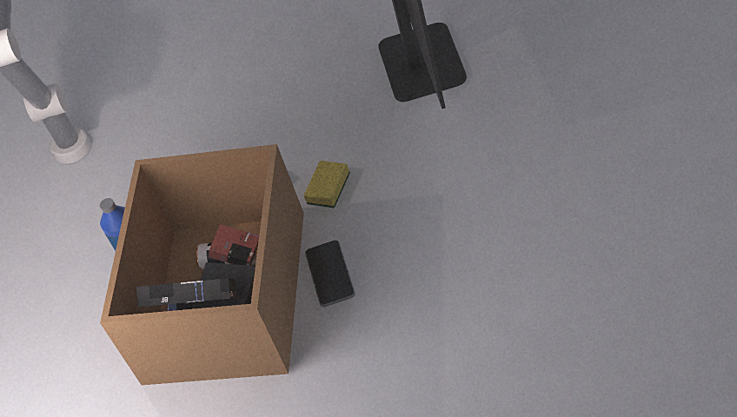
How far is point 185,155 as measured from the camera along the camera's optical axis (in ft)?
8.091

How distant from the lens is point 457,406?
222.4cm

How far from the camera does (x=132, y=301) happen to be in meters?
2.364

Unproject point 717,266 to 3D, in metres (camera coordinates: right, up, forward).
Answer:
(0.658, -0.109, 2.299)

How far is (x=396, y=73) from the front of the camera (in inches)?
110.13

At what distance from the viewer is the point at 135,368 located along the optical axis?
2.353 metres

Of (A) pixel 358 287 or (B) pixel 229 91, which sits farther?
(B) pixel 229 91

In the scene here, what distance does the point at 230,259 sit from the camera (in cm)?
244.7

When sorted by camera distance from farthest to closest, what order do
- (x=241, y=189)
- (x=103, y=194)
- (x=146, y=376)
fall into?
(x=103, y=194)
(x=241, y=189)
(x=146, y=376)

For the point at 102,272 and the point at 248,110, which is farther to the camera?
the point at 248,110

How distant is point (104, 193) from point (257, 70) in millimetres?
471

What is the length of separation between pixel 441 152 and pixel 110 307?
794 mm

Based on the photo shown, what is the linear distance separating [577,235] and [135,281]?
0.875 meters

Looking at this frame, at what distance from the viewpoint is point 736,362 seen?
216.3 centimetres

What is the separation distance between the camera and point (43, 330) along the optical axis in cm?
254.2

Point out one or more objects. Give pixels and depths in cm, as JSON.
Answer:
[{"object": "monitor", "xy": [410, 59], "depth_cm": 276.5}, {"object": "sponge", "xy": [327, 184], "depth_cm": 259.6}]

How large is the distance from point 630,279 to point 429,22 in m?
0.891

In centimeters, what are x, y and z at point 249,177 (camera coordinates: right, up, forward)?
(-24.3, 6.3, 249.6)
